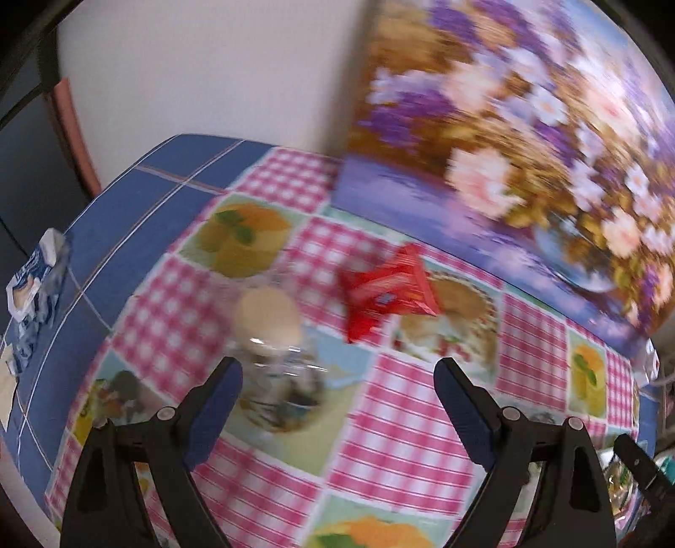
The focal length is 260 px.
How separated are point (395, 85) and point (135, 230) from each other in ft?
1.177

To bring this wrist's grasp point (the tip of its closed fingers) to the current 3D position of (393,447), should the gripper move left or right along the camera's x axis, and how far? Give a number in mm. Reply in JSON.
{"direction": "right", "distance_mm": 45}

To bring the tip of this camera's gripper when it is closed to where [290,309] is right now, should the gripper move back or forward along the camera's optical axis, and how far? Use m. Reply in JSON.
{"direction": "forward", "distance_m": 0.066}

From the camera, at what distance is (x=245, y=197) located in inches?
11.99

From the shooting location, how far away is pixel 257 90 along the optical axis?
318 millimetres

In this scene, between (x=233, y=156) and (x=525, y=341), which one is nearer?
(x=525, y=341)

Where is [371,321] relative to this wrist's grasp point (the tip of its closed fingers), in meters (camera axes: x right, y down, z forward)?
(0.028, -0.009, 0.074)

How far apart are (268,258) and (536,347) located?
0.314 meters

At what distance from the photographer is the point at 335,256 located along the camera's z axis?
0.263 metres

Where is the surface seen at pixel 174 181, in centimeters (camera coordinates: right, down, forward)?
(-25.4, -17.1, 32.3)

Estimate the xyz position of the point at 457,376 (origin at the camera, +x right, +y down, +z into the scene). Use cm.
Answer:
(4.7, 3.4, 8.9)

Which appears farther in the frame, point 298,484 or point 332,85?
point 332,85

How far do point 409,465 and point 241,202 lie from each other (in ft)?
1.099

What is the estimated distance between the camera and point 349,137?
0.793 ft

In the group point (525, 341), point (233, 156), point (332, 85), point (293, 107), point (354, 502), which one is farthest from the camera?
point (233, 156)

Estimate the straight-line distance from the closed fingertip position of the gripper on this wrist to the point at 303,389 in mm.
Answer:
81

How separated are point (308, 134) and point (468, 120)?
254 millimetres

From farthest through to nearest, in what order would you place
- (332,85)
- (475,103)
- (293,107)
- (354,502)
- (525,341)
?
(293,107) → (332,85) → (525,341) → (475,103) → (354,502)

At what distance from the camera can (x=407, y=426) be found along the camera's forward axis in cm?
18.2

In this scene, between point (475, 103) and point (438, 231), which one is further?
point (438, 231)

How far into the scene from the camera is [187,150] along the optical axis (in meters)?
0.375

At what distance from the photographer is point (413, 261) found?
0.688ft

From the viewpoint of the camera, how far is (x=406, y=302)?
0.187 meters

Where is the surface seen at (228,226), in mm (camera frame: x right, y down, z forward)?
(-126, -73, 276)

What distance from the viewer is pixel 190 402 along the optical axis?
0.238 ft

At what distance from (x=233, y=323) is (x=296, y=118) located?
13.17 inches
